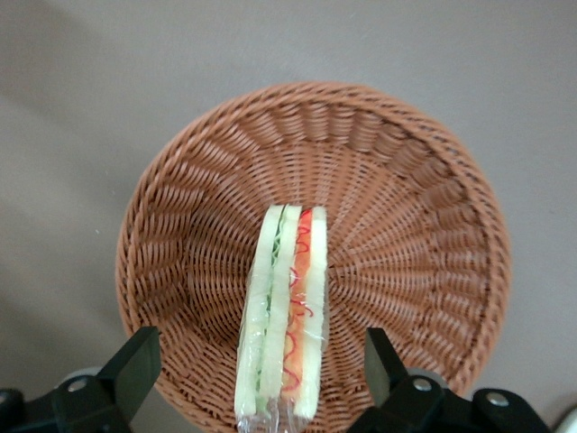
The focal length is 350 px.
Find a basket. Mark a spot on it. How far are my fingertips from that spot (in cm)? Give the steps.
Where the fingertips would meet: pixel (264, 333), depth ≈ 16.3 cm
Basket: pixel (407, 217), depth ≈ 29.2 cm
Forward = object depth - fingertip depth = 29.2 - 16.3 = 12.9 cm
Right of the fingertips ≈ 10.9 cm
Down from the fingertips ≈ -5.5 cm
Straight-line distance = √(forward² + right² + down²) = √(12.9² + 10.9² + (-5.5)²) = 17.8 cm
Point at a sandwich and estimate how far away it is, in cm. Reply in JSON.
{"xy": [283, 310], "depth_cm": 22.5}
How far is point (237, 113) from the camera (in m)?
0.243
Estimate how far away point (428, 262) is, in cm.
30.0
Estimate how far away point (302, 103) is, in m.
0.247
